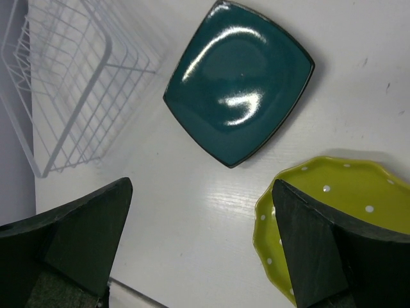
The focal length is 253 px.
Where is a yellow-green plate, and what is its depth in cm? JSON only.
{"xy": [339, 192], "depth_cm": 28.4}
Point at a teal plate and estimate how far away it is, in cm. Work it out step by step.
Position in the image: (240, 83)
Opposite edges: (196, 142), (275, 23)
Apparent span = sqrt((275 - 196)**2 + (142 - 23)**2) = 143 px
True span ~ 18.6 cm
Distance from the camera = focal length * true span / apparent span = 253 * 18.6 / 143 = 32.9 cm
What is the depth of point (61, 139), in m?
0.40
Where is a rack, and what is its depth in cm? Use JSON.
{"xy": [64, 77], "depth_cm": 59.7}
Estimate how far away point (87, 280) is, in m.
0.10
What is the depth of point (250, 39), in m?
0.32
